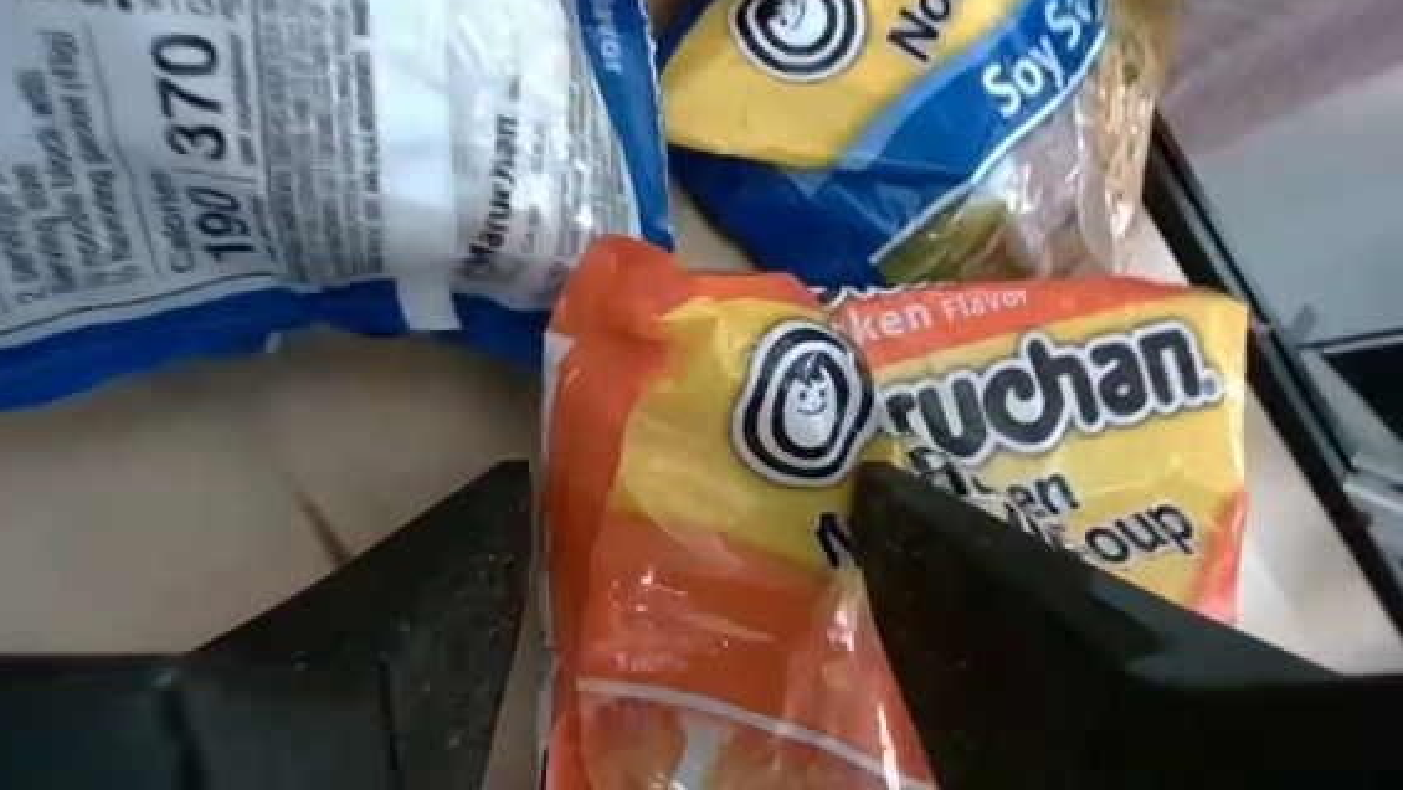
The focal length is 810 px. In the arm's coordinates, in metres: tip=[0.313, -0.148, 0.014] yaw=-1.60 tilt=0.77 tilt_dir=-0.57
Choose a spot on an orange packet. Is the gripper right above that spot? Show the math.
Orange packet: at (721, 580)
Where the gripper would land: (689, 490)
Error right in the image ≈ 0.001 m
Error up in the image ≈ -0.012 m
Image right, in the arm's axes = (cos(yaw), sin(yaw)) = (cos(-1.60), sin(-1.60)) = (-0.029, -1.000)
Image up, in the arm's axes = (-sin(yaw), cos(yaw)) = (1.000, -0.029)
Move = error right · image right + error up · image up = 0.001 · (-0.029, -1.000) + (-0.012) · (1.000, -0.029) = (-0.012, -0.001) m
Goal = tip + move = (0.313, -0.148) + (-0.012, -0.001) = (0.301, -0.149) m
Distance to move = √((-0.012)² + (-0.001)²) = 0.012 m
Lined up (within 0.02 m)? 0.012 < 0.02, so yes
